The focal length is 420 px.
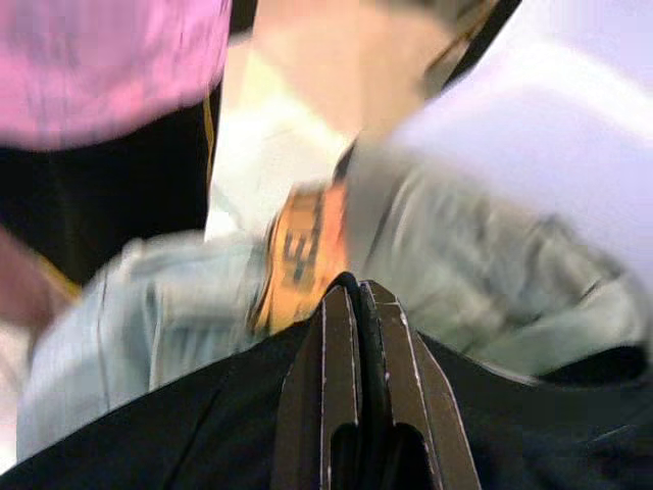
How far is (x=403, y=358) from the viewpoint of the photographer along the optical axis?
76 mm

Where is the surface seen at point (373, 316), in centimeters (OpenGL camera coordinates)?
(1.0, -1.5, -8.6)

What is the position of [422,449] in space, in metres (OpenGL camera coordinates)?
(0.015, -0.032, -0.063)

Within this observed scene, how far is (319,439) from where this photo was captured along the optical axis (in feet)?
0.208

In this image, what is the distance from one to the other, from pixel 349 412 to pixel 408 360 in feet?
0.052

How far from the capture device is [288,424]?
67mm

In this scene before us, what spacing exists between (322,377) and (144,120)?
1.056 ft

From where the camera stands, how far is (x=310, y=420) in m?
0.067

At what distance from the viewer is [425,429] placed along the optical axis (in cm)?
6.5

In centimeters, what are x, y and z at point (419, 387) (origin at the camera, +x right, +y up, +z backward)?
(1.6, -2.5, -7.1)

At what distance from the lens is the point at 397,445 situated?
0.218ft

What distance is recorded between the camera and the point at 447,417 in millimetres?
67

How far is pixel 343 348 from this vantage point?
7.9 centimetres

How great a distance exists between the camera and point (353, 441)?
0.066 meters
